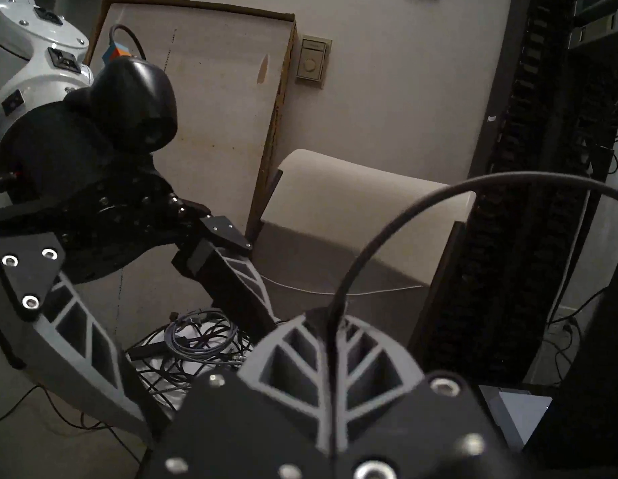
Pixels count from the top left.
Is the camera more than 20 inches away from the surface at x=504, y=70?
Answer: yes
nearer the camera? the surface at x=351, y=204 or the surface at x=337, y=33
Answer: the surface at x=351, y=204
Is the camera closer to the surface at x=92, y=160 than to the surface at x=383, y=116?
Answer: yes
Estimate how far from the lens the surface at x=303, y=54 is.
Answer: 35.4 inches
Where along the depth axis is the surface at x=595, y=134, counting from the camera?
Answer: 29.3 inches
Estimate the distance that separates the surface at x=595, y=134 and the surface at x=504, y=70.
Answer: 12.2 inches
If you stretched a string from the surface at x=383, y=116 straight to the surface at x=337, y=33, how long would it be?
Answer: 10.9 inches
